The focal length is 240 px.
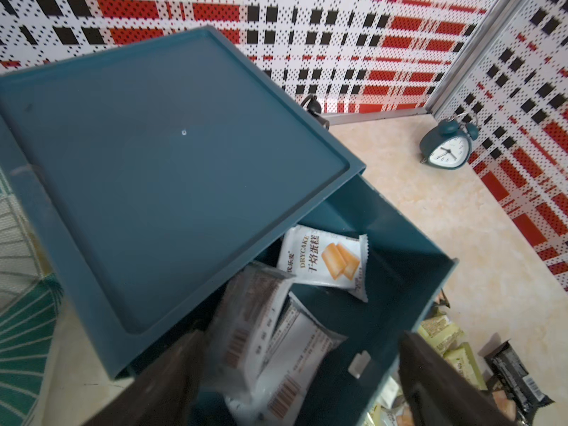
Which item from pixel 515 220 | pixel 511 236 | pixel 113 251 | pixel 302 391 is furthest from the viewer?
pixel 515 220

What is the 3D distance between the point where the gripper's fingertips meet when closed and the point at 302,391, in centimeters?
8.4

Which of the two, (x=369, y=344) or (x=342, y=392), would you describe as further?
(x=369, y=344)

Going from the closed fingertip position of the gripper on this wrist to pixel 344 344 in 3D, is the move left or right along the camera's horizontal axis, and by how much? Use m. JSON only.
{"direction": "right", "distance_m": 0.040}

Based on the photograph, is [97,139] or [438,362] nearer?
[438,362]

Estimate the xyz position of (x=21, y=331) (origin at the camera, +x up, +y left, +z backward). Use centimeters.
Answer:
(-9.0, 21.2, -20.9)

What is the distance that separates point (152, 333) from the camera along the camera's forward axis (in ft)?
0.37

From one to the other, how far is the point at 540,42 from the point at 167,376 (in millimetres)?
737

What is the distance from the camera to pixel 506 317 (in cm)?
37.8

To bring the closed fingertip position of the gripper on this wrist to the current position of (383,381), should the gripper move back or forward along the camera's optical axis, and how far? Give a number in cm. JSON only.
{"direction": "forward", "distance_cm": 2.4}

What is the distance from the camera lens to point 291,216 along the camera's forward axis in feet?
0.50

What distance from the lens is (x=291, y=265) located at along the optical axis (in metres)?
0.20

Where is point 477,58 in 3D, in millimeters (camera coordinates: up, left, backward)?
(339, -452, -527)

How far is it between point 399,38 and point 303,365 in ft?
1.93

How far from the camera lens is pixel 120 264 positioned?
0.13 metres

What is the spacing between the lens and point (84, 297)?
119 millimetres

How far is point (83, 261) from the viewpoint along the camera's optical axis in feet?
0.41

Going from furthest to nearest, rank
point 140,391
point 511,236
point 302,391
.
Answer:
1. point 511,236
2. point 302,391
3. point 140,391

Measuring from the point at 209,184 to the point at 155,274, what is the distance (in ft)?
0.19

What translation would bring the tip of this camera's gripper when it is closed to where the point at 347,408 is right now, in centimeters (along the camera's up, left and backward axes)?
(-5.1, -2.9, -3.4)

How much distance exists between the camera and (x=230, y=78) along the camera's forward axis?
0.694ft

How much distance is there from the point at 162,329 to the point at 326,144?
0.15 meters

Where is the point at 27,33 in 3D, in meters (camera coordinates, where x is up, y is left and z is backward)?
(0.219, 0.333, -0.332)

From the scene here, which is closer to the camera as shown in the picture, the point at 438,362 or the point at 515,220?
the point at 438,362

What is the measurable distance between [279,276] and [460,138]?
0.49 meters

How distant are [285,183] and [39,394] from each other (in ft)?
0.85

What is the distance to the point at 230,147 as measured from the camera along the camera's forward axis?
0.577 ft
